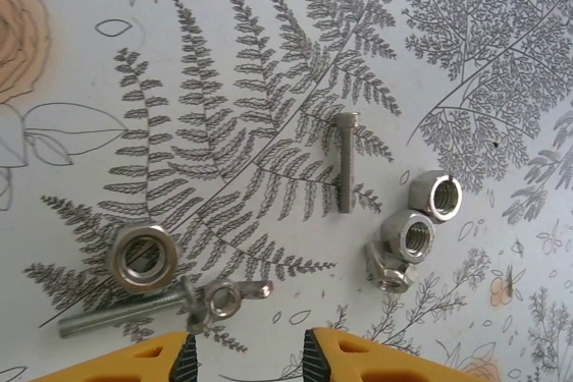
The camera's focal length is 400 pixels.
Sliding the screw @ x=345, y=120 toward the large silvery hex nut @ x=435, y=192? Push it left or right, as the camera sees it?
Right.

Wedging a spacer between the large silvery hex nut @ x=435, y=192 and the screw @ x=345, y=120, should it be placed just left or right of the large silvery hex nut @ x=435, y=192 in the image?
Left.

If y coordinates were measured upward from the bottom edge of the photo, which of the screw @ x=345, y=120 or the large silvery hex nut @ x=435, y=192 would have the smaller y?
The large silvery hex nut.

